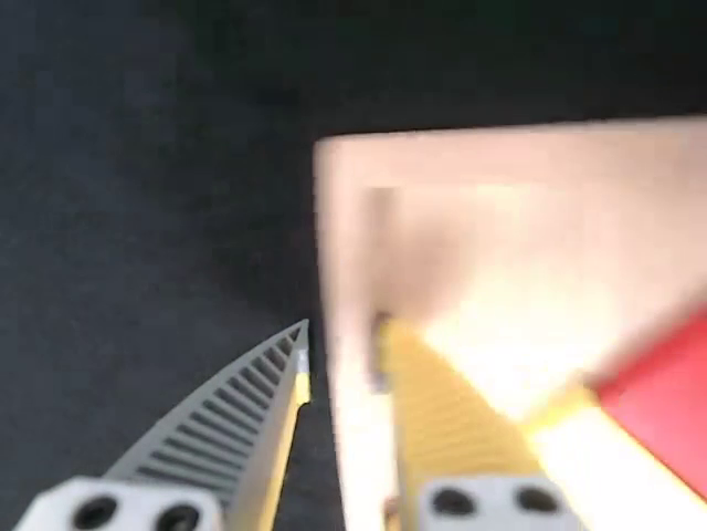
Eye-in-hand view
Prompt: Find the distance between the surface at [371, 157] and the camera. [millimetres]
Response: Approximately 121 mm.

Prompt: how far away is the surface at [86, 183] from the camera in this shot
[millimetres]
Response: Approximately 135 mm.

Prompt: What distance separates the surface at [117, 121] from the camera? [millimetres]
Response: Approximately 129 mm.

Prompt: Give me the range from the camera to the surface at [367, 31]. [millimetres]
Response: Approximately 115 mm.

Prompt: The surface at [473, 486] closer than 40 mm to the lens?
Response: No.

